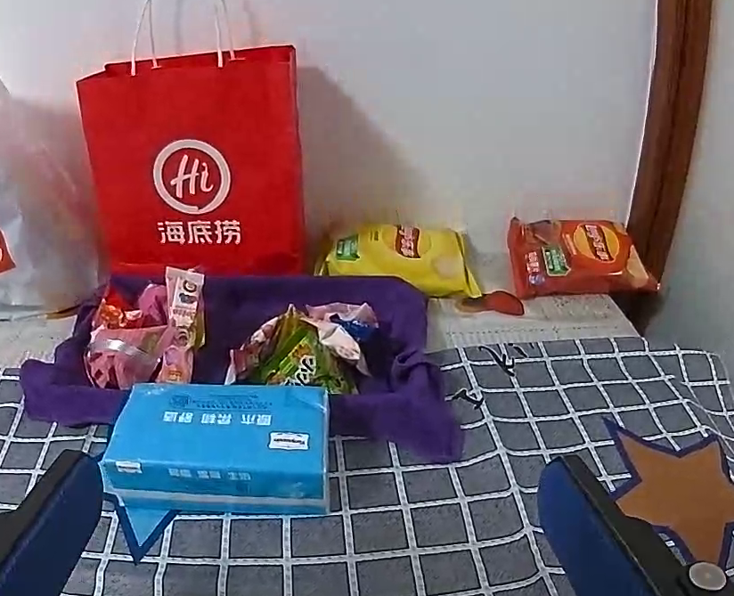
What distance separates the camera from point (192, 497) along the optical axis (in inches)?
14.10

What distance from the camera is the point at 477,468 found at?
412mm

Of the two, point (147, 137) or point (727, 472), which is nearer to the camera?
point (727, 472)

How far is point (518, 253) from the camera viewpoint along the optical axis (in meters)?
0.68

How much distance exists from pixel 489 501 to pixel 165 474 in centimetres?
23.4

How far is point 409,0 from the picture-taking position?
0.56 metres

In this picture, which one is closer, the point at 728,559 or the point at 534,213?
the point at 728,559

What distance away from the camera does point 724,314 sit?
56.4cm

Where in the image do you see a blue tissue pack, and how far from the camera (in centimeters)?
(222,443), 35.5 centimeters

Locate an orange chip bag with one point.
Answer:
[578, 256]

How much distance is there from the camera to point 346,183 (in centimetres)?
68.0

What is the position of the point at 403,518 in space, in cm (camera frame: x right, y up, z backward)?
(2.8, -15.8, -37.1)

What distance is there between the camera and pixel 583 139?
2.186 feet

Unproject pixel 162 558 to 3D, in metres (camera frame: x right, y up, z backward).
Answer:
(-0.138, -0.180, -0.330)

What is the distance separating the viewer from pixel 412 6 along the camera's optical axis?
56.7cm

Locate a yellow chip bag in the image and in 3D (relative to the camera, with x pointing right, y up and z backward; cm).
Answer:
(400, 256), at (3.9, 4.9, -64.1)

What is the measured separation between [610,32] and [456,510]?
23.08 inches

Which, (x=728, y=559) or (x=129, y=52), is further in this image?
(x=129, y=52)

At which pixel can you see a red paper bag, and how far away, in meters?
(191, 162), 0.538 meters

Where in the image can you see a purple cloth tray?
(400, 314)

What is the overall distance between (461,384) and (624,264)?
0.32 m

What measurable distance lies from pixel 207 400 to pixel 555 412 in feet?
0.98
